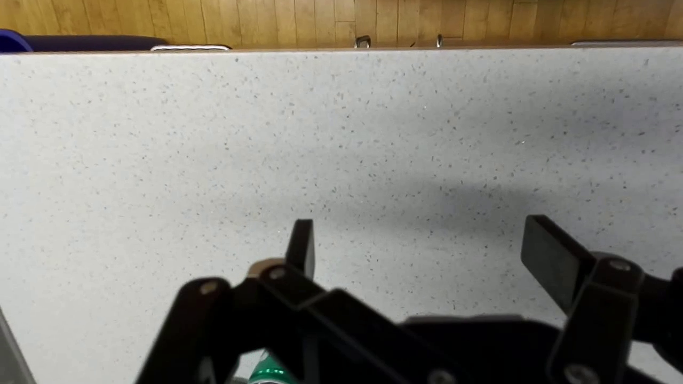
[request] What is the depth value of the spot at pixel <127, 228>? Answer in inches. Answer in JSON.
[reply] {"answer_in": 15.7}
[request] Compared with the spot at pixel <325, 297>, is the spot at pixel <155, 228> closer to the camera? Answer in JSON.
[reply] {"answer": false}
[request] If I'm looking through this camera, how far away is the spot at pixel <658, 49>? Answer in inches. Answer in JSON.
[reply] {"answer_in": 9.6}
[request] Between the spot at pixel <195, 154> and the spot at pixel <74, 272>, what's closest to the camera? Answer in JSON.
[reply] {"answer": "spot at pixel <195, 154>"}
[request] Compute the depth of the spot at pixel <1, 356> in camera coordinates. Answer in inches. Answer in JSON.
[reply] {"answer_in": 21.3}
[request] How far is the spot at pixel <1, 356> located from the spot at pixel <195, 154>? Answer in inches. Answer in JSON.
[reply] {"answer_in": 18.7}
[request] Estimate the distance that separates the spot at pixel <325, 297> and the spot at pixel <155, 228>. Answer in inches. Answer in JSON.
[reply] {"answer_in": 13.7}
